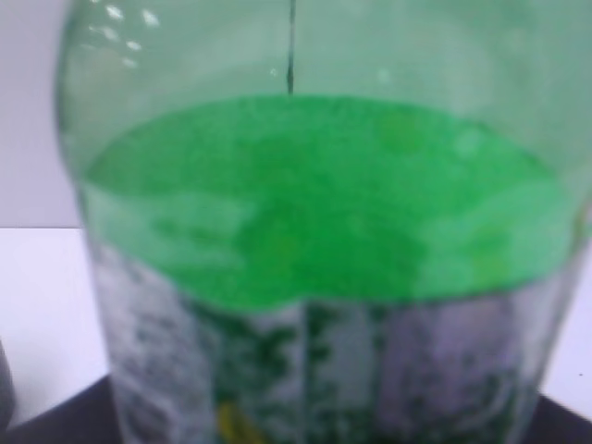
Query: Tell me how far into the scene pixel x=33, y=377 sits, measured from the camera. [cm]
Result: 20.3
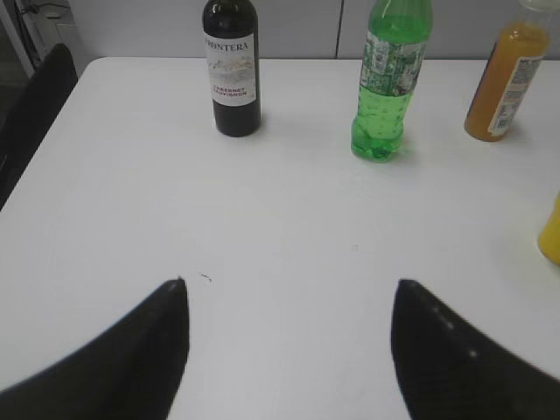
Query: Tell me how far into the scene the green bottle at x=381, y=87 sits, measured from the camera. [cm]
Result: 44.6
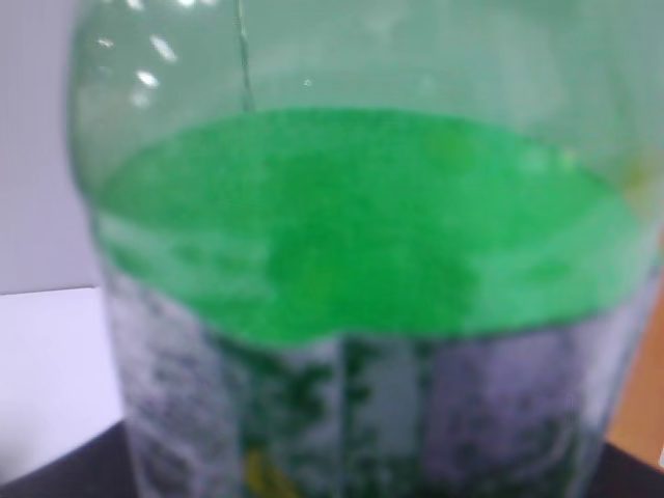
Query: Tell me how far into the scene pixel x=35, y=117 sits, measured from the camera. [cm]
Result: 32.4
